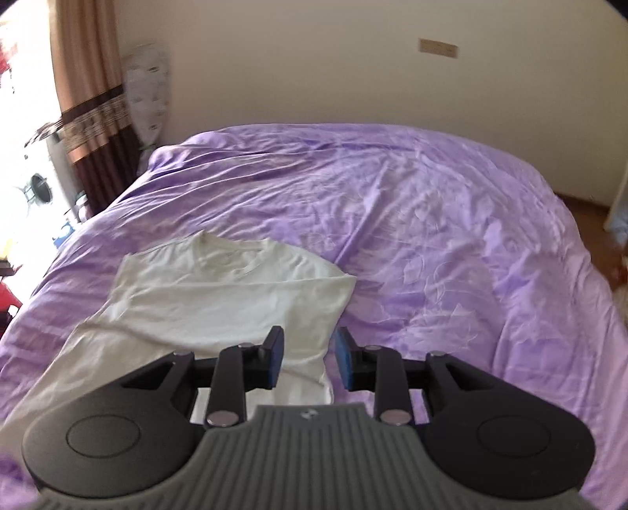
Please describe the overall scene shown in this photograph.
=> The photograph shows a bedroom in which a white garment lies on a bed with a shiny purple cover. A plain pale wall stands behind the bed, and a brown curtain hangs beside a bright area on the left. The dark jaws of a gripper are visible in the foreground.
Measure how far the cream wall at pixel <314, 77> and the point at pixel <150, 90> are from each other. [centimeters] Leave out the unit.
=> 114
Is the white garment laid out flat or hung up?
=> The white garment is laid out flat.
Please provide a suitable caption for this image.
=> A robotic gripper faces a white shirt spread on a purple bed.
